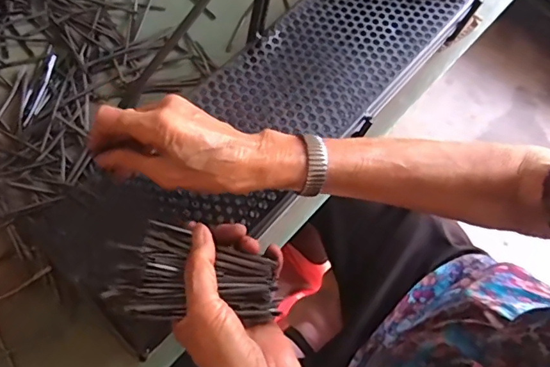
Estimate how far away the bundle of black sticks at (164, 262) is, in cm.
35.8
